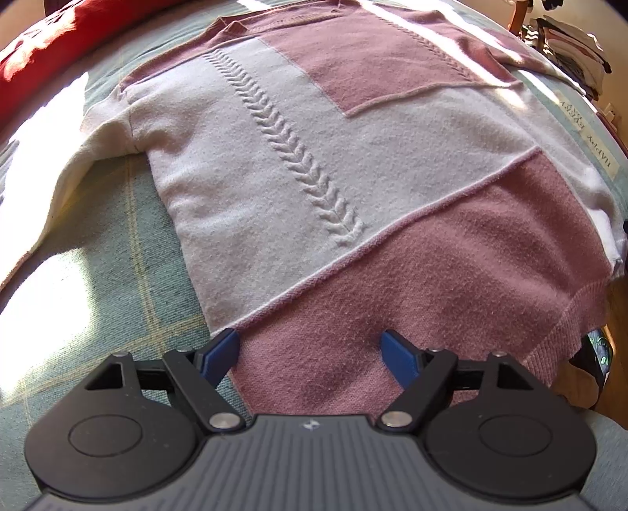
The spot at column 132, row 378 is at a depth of 74 millimeters.
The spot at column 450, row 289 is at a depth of 158 millimeters.
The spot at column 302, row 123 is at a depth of 203 millimeters.
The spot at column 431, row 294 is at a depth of 157 millimeters.
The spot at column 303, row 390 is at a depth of 142 millimeters.
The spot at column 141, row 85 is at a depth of 235 millimeters.
